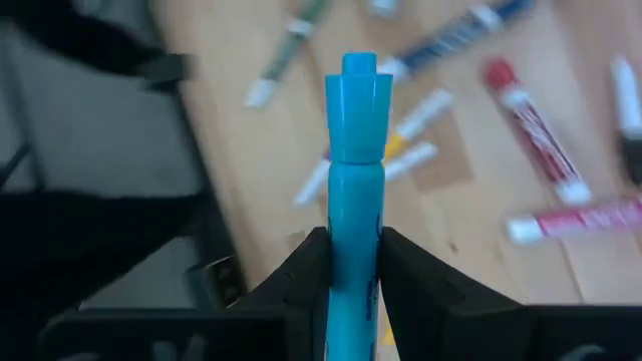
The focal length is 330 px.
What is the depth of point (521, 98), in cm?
23.2
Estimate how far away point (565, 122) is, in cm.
23.9
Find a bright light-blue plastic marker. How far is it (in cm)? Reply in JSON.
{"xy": [359, 88], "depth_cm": 8.4}
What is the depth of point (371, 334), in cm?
10.3
